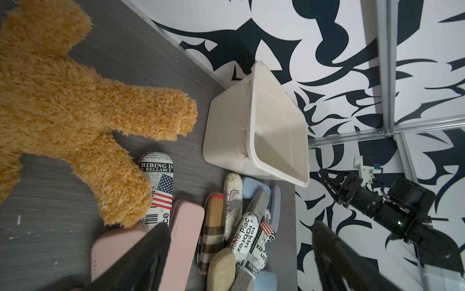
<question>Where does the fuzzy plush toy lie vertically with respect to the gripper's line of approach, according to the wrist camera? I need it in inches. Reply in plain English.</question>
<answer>1.5 inches up.</answer>
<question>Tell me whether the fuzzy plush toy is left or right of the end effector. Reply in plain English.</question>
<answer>Hmm, left.</answer>
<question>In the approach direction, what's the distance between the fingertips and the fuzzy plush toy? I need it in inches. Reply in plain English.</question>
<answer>Still 4.3 inches.</answer>
